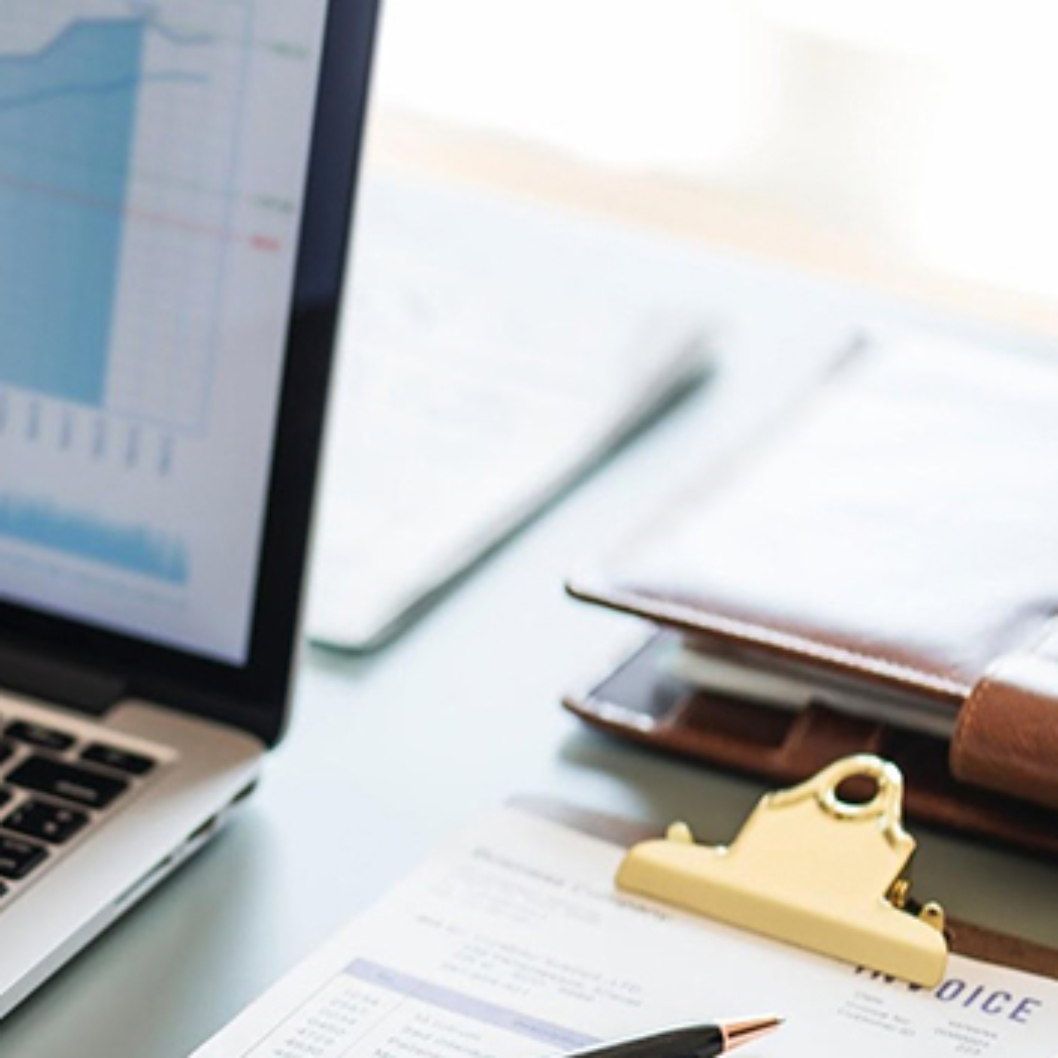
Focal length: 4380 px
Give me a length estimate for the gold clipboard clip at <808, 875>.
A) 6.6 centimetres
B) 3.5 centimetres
A
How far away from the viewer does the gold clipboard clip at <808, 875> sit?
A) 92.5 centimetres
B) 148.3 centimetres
A
